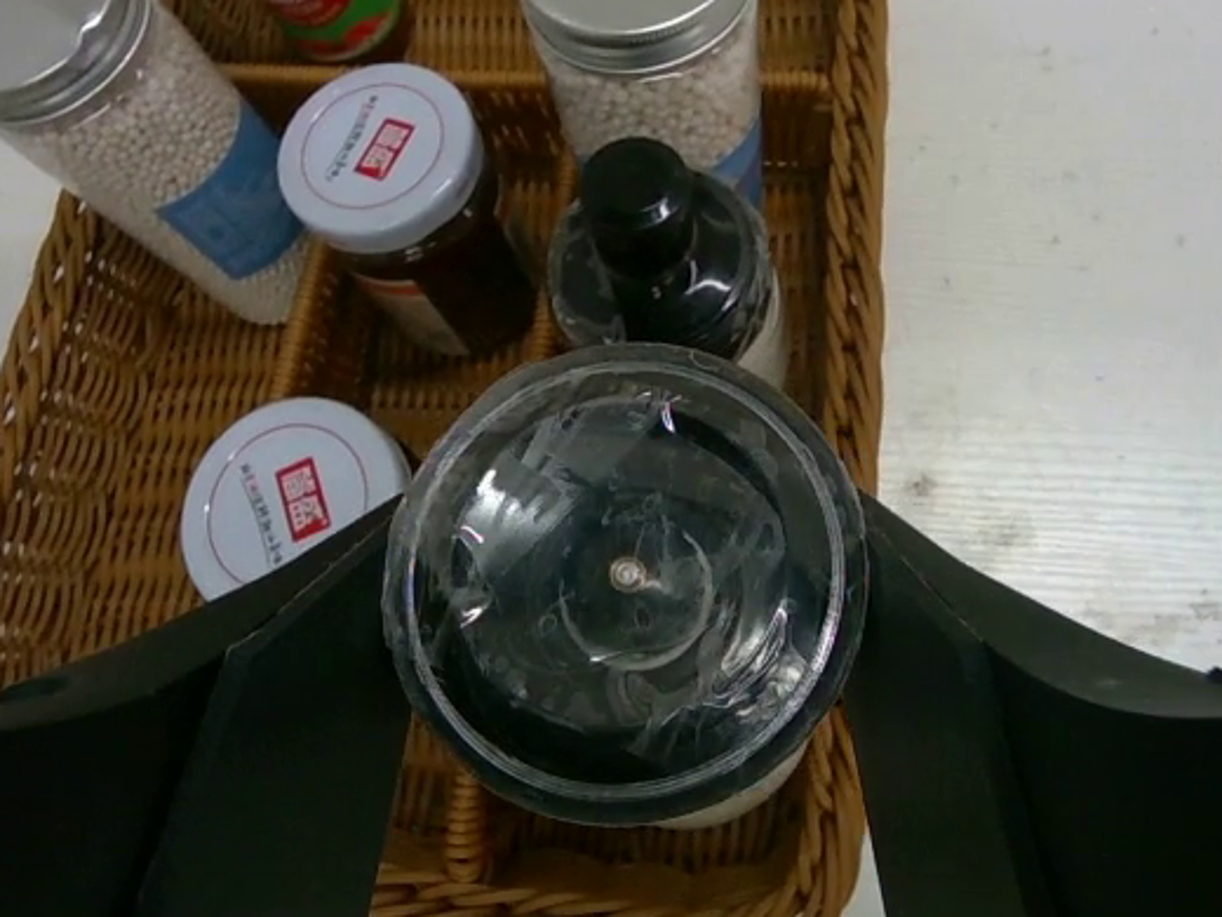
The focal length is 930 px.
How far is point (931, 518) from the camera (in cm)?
31.9
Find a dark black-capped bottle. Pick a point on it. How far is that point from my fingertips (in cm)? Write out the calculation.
Where the fingertips would meet: at (628, 511), depth ≈ 14.9 cm
Dark black-capped bottle: at (659, 248), depth ≈ 21.3 cm
Forward = object depth - fingertip depth = 21.3 - 14.9 = 6.4 cm
Right of the fingertips ≈ 0.5 cm
Down from the fingertips ≈ -5.2 cm
Total distance = sqrt(forward^2 + right^2 + down^2) = sqrt(6.4^2 + 0.5^2 + (-5.2)^2) = 8.3 cm
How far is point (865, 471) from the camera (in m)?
0.27
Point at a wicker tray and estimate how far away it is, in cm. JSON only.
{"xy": [125, 372], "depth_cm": 35.4}
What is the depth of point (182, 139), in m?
0.27
